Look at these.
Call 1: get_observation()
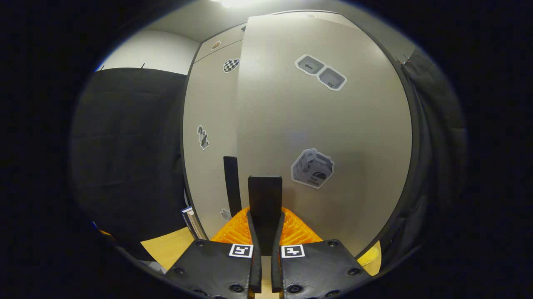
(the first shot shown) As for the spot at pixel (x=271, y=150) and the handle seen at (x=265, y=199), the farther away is the spot at pixel (x=271, y=150).
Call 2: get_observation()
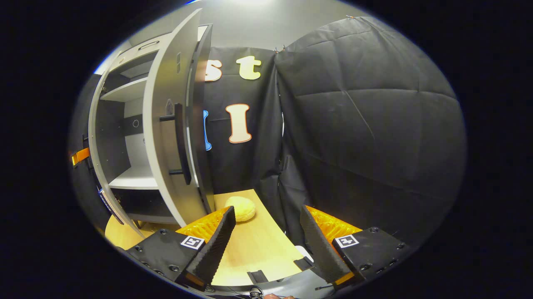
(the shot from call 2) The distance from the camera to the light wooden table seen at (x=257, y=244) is 17.7 inches.
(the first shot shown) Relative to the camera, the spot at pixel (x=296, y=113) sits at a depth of 5.1 inches.
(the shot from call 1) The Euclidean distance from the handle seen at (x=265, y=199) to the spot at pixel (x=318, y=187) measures 2.5 inches.
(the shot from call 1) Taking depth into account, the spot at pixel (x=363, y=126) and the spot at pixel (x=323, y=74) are 3.0 inches apart.
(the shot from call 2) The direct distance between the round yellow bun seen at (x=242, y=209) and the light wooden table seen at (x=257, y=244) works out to 8.3 inches.
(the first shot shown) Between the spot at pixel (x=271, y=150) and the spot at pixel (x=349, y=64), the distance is 6.2 inches.
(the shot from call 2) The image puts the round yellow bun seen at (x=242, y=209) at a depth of 22.8 inches.
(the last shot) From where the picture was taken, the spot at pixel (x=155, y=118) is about 4.8 inches away.
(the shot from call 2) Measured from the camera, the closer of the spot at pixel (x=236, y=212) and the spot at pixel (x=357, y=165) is the spot at pixel (x=357, y=165).
